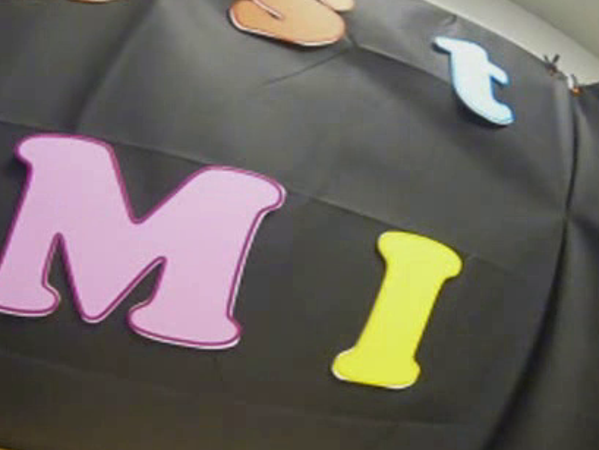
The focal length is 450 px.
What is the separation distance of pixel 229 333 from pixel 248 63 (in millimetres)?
474

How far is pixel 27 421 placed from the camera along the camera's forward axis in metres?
0.490

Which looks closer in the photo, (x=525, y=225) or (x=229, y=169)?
(x=229, y=169)

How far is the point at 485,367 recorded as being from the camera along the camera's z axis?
79.1cm

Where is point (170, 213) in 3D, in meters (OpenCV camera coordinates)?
(-0.169, -0.021, 0.579)

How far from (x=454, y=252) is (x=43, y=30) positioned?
798 millimetres

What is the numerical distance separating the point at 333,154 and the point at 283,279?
0.771 feet

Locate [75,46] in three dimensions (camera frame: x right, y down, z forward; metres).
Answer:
(-0.303, -0.338, 0.554)

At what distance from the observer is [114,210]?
0.552m

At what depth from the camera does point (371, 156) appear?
2.334 feet

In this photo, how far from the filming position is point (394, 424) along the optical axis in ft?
2.326

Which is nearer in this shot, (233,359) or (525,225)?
(233,359)

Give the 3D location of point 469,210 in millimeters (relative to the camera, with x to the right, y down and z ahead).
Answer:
(320, -50, 783)

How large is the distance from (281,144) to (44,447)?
2.080 ft

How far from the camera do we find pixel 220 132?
2.047 feet

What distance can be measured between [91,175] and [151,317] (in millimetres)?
237

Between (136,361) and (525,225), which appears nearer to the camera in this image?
(136,361)

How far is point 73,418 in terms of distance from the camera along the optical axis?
1.691 ft

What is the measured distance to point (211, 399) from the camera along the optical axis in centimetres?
58.9

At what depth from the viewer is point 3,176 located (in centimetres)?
50.7

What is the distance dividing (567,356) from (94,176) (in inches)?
38.98
